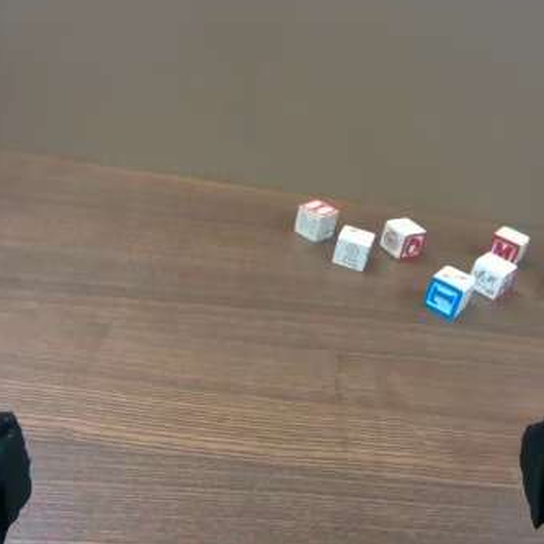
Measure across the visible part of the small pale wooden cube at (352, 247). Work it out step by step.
Physical size ~ 3.8 cm
Edges: (346, 267), (359, 228)
Size in the image = sqrt((359 - 346)**2 + (267 - 228)**2) = 41 px
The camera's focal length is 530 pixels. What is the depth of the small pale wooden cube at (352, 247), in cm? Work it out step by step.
Distance = focal length * physical size / size in the image = 530 * 3.8 / 41 = 49.1 cm
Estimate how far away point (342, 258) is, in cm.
50.1
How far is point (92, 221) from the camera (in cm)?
50.0
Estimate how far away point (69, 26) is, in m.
0.540
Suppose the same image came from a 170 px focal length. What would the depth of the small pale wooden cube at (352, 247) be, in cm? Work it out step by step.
Distance = focal length * physical size / size in the image = 170 * 3.8 / 41 = 15.8 cm
